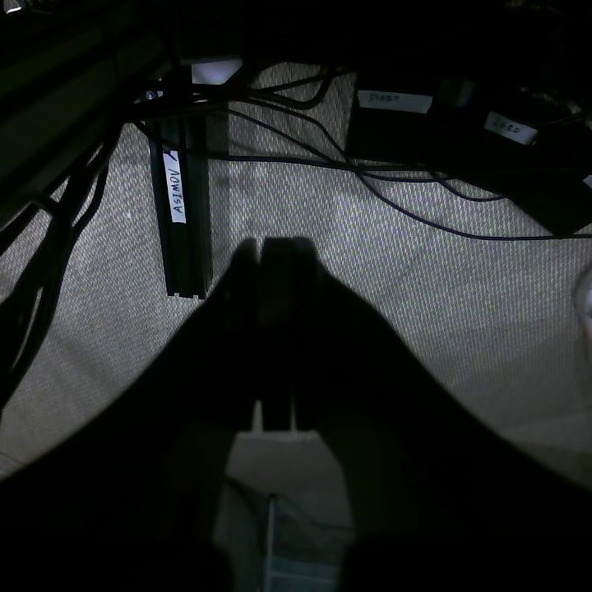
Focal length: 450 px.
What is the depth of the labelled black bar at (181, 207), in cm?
65.8
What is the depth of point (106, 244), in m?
0.722
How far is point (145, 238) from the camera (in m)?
0.713
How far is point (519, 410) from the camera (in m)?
0.896
